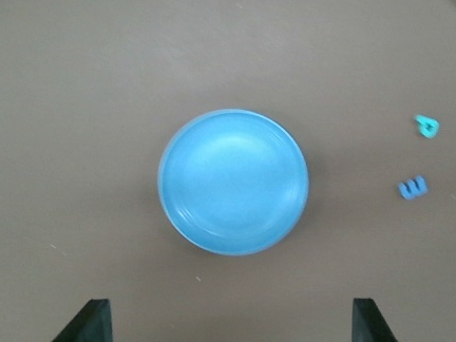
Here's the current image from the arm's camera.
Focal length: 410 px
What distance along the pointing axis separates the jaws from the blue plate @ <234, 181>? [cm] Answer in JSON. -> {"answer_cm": 40.0}
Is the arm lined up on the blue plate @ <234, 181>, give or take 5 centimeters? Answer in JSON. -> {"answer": true}
